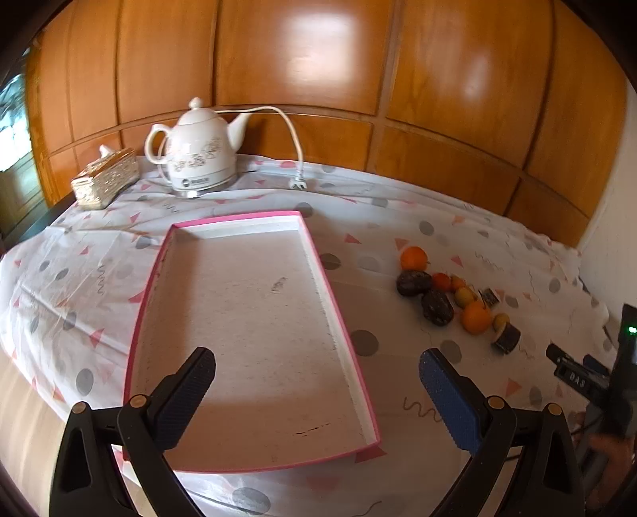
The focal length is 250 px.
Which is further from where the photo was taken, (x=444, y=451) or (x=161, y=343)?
(x=161, y=343)

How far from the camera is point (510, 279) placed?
0.346 meters

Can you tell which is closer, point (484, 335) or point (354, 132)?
point (484, 335)

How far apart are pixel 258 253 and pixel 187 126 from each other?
302mm

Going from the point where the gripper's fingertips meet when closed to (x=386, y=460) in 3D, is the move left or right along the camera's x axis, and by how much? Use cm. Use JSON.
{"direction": "right", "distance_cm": 5.5}

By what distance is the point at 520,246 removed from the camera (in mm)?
387

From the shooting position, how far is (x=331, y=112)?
1.423ft

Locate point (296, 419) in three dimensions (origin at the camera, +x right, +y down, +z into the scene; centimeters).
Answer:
(-1.6, 11.1, 16.7)

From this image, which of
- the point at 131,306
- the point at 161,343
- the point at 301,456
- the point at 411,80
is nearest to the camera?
the point at 301,456

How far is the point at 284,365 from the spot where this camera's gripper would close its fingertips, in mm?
86

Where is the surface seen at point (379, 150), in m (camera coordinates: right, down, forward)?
(0.137, -0.275, 0.469)

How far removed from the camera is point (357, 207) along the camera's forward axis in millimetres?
394

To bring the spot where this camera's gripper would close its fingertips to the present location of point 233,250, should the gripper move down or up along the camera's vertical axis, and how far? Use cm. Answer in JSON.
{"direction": "up", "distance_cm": 6.9}

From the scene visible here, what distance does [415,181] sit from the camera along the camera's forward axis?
497 millimetres

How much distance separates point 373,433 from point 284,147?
548mm

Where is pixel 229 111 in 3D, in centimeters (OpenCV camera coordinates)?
(-20.1, -38.2, 44.6)

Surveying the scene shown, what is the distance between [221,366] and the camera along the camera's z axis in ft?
0.629

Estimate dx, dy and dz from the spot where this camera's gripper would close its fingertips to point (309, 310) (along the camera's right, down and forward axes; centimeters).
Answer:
(-0.7, 0.0, 11.7)

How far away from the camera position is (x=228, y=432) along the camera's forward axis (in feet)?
0.497

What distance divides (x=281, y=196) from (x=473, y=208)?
0.449 metres

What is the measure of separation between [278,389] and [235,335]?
67mm

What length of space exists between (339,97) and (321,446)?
557 mm

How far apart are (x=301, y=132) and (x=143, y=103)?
485 millimetres

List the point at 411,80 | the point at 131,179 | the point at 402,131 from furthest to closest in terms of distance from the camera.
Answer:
the point at 131,179, the point at 402,131, the point at 411,80

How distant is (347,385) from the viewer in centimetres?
19.2

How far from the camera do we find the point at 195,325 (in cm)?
21.8

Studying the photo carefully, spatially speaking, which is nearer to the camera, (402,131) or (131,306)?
(131,306)
